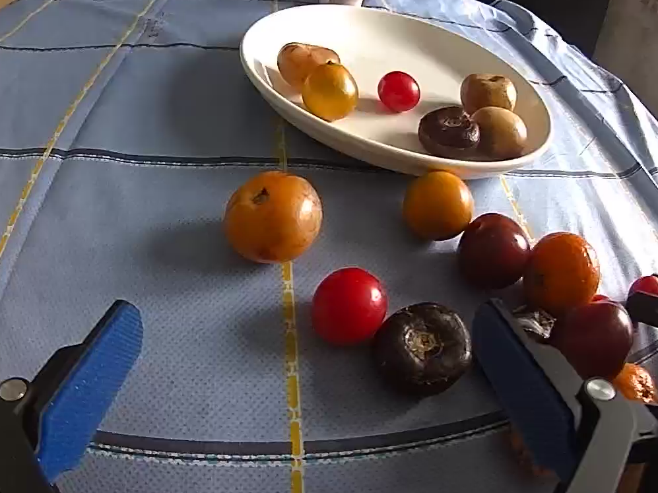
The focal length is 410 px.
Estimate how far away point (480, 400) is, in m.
0.154
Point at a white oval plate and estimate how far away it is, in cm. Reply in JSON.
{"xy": [372, 44], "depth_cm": 39.0}
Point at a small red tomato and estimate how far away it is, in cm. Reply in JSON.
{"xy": [350, 303], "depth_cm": 15.8}
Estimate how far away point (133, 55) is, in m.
0.337
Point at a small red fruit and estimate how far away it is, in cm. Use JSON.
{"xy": [596, 333], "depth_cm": 12.6}
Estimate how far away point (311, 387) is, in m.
0.155
